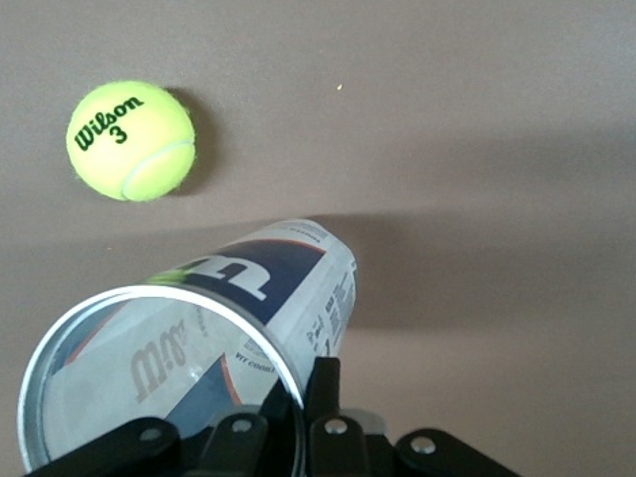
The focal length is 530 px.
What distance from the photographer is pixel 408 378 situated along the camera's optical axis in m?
0.36

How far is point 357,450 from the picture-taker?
11.0 cm

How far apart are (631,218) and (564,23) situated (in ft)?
0.42

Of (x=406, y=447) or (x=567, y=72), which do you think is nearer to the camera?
(x=406, y=447)

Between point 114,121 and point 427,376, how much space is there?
250 mm

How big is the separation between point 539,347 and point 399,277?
105 mm

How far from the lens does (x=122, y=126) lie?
274mm

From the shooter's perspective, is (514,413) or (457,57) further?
(514,413)

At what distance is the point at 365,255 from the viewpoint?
13.43 inches

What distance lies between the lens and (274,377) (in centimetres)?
21.5

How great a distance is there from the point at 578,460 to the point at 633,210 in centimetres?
17.6

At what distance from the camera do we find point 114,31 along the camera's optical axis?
1.061 feet

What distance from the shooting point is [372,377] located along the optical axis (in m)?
0.36

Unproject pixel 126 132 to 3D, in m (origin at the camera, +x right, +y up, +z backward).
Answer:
(-0.099, 0.056, -0.275)

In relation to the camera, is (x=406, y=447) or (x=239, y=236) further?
(x=239, y=236)

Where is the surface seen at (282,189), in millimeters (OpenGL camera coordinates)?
(-22, 32, -336)

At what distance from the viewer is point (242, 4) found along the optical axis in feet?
1.03

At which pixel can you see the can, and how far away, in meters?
[197, 346], 0.216 meters
